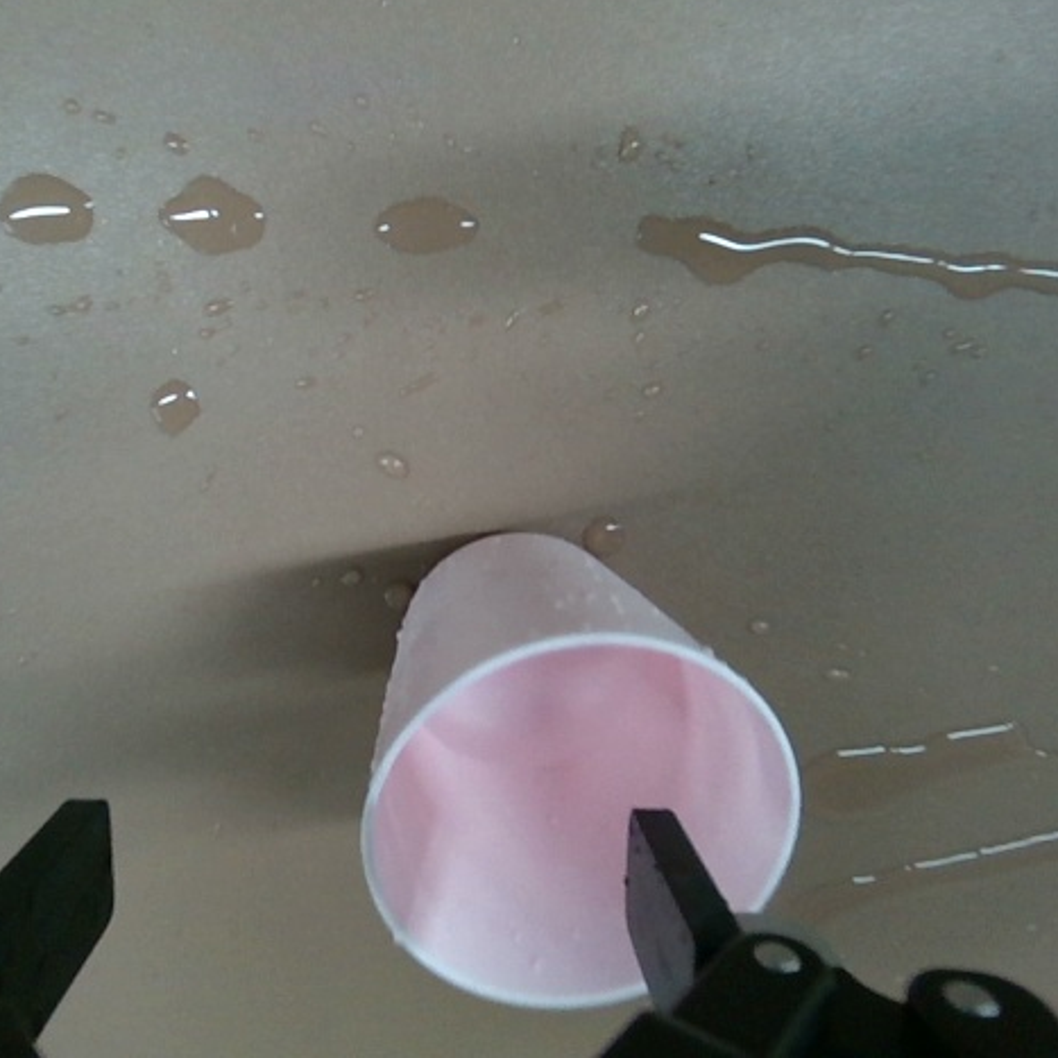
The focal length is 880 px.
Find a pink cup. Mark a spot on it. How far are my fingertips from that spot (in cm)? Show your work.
Where the fingertips would meet: at (371, 856), depth: about 16.4 cm
Pink cup: at (551, 707), depth: about 22.8 cm
Forward = object depth - fingertip depth = 22.8 - 16.4 = 6.4 cm
Right of the fingertips: about 4.3 cm
Down from the fingertips: about -1.5 cm
Total distance = sqrt(forward^2 + right^2 + down^2) = sqrt(6.4^2 + 4.3^2 + (-1.5)^2) = 7.9 cm
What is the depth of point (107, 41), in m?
0.18
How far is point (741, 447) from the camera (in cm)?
21.8
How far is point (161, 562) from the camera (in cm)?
22.0
